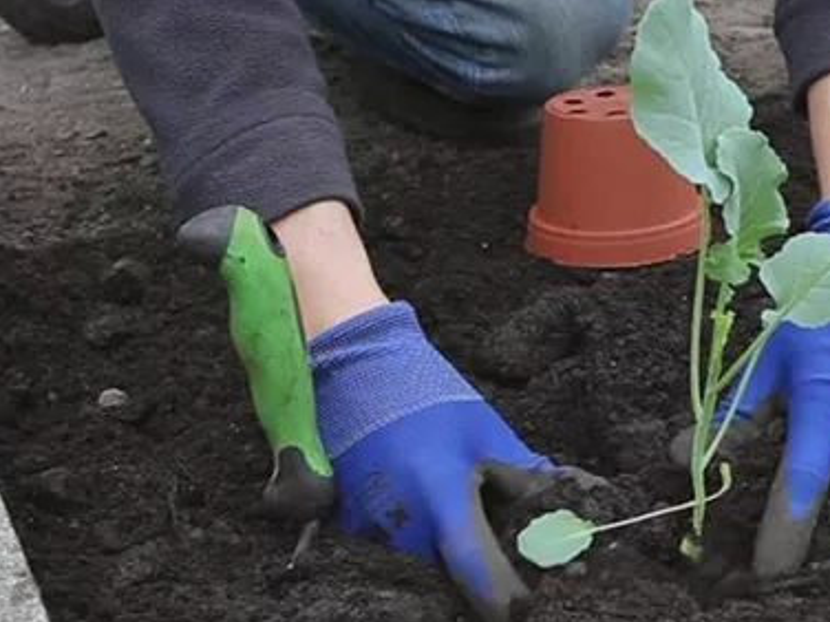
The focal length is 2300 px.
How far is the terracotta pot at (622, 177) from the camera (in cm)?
219.1
